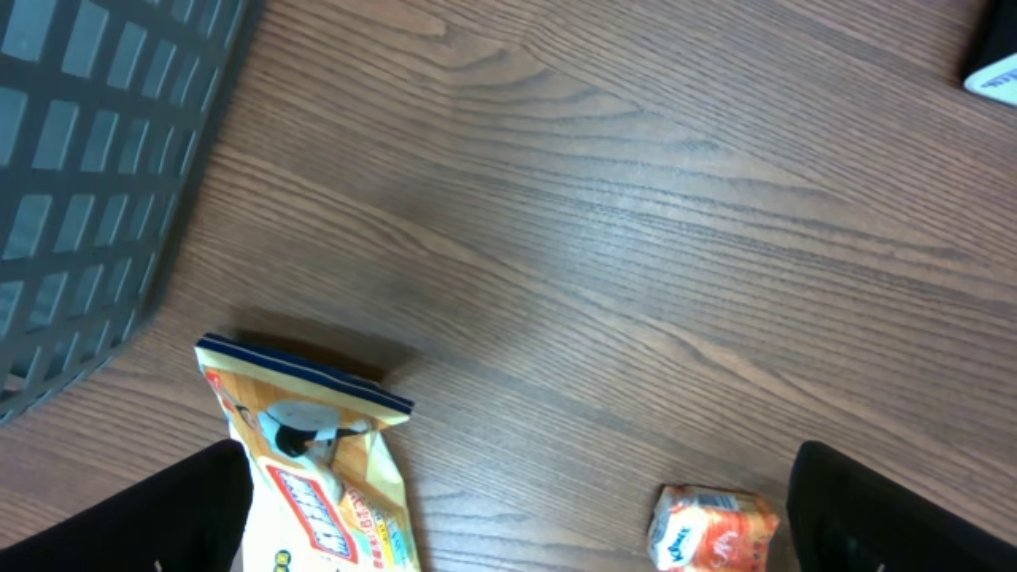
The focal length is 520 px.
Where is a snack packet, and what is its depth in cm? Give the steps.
Position in the image: (715, 525)
Edge pixels: (650, 529), (776, 529)
Size in the image = 776 − 650 = 126 px
Physical size ≈ 8.2 cm
Distance = focal length × physical size ÷ size in the image = 520 × 8.2 ÷ 126 = 33.8 cm
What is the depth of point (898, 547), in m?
0.066
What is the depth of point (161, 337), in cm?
34.4
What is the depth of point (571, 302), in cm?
34.3
